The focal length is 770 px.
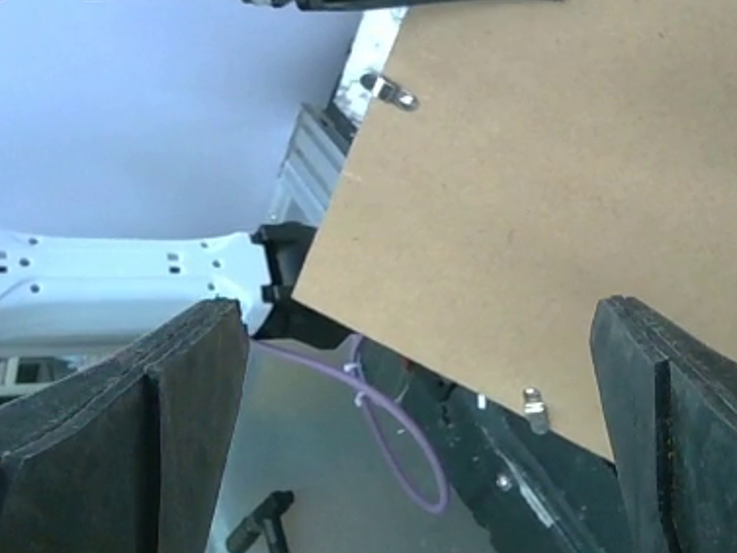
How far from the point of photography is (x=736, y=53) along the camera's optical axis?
228 millimetres

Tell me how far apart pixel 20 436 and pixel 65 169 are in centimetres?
77.0

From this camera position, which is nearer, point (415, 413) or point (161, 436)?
point (161, 436)

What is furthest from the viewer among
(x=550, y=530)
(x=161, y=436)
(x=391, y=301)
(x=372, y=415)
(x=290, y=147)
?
(x=290, y=147)

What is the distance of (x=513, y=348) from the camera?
0.979 ft

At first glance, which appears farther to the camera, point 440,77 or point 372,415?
point 372,415

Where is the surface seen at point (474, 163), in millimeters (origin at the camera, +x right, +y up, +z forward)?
(40, 42, 282)

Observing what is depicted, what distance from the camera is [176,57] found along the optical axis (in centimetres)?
77.2

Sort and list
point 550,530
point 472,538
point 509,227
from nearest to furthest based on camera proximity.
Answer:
point 509,227
point 550,530
point 472,538

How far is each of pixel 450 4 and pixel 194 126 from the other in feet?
1.975

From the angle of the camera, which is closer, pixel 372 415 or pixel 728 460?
pixel 728 460

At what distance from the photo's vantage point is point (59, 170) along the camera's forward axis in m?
0.798

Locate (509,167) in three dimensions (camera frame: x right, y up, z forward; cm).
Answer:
(5.2, 4.0, 27.6)

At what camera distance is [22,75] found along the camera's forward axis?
0.726 meters

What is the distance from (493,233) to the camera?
0.288 metres

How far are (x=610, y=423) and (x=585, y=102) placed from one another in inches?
6.06

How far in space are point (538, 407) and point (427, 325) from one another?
5.5cm

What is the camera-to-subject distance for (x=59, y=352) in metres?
0.521

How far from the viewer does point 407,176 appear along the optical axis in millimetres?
296

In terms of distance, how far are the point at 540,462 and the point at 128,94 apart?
1.744 ft

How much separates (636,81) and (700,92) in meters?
0.021

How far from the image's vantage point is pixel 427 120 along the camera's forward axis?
285mm

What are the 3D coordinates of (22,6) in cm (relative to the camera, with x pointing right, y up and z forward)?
(-30.4, 23.9, 69.0)
